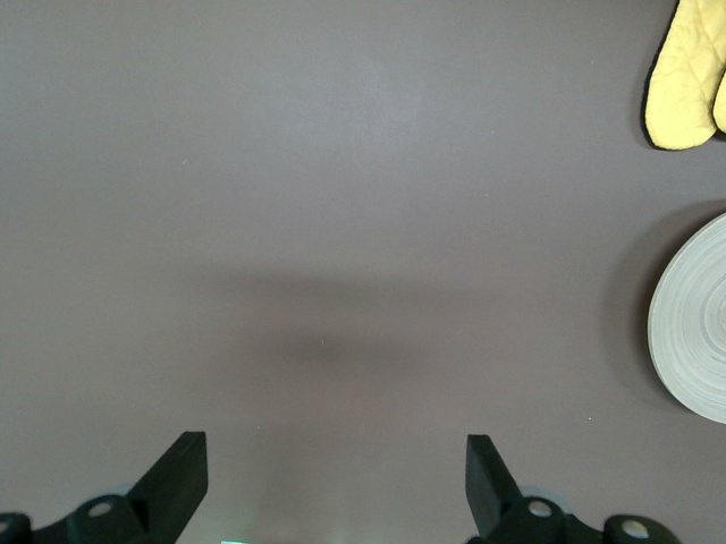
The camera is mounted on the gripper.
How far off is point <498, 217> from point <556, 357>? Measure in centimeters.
20.8 centimetres.

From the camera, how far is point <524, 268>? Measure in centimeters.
56.0 centimetres.

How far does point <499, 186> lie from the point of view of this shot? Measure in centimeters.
53.7 centimetres.

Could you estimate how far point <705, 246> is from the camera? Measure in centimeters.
53.5 centimetres.

